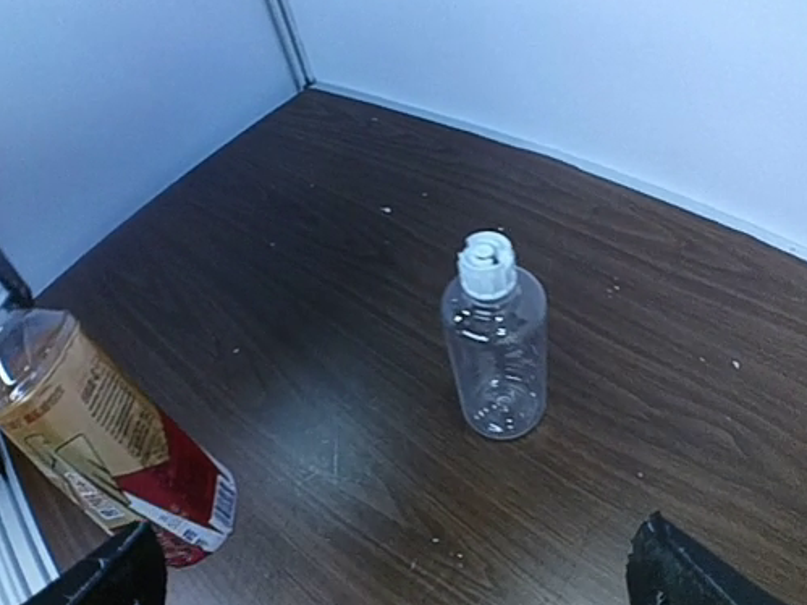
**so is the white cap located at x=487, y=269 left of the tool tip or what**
No

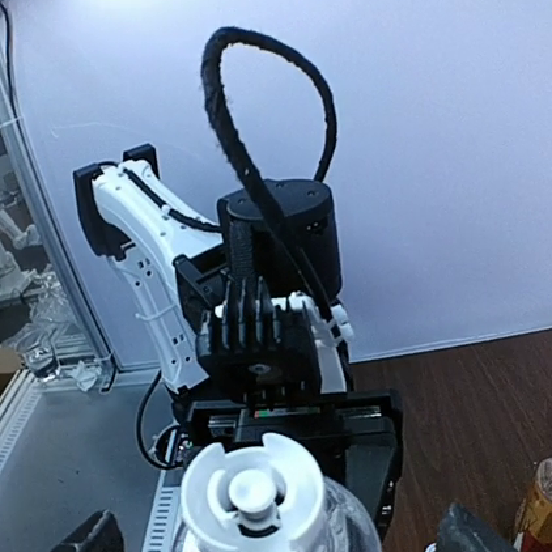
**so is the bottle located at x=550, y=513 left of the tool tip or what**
No

